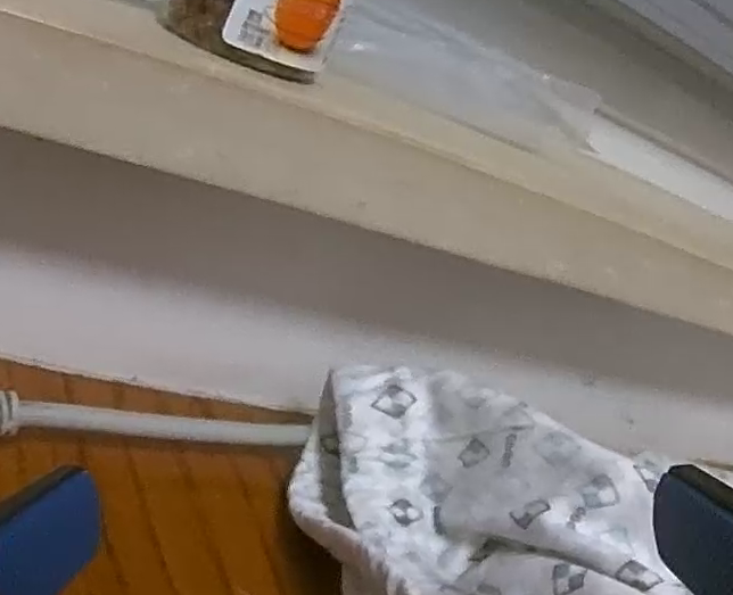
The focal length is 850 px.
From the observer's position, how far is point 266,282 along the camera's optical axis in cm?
27.1

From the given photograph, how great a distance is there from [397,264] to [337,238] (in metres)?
0.03

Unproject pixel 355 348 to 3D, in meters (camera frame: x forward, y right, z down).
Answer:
(0.297, -0.004, 0.018)

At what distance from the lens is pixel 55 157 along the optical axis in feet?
0.74

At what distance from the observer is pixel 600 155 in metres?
0.41

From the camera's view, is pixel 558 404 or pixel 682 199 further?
pixel 682 199

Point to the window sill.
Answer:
(475, 162)

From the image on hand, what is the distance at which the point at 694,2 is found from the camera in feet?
1.18

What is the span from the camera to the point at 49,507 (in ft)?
0.37

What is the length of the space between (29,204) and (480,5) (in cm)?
20.2

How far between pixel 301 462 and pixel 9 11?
15.6 cm

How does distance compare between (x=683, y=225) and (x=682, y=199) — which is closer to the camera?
(x=683, y=225)

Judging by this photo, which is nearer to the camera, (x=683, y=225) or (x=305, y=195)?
(x=305, y=195)

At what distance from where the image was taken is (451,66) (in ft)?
0.93

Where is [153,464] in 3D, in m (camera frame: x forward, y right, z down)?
(0.235, -0.061, 0.048)

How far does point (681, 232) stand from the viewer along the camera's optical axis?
30.8cm

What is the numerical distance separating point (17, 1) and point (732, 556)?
0.18m

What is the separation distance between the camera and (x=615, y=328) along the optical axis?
0.35m
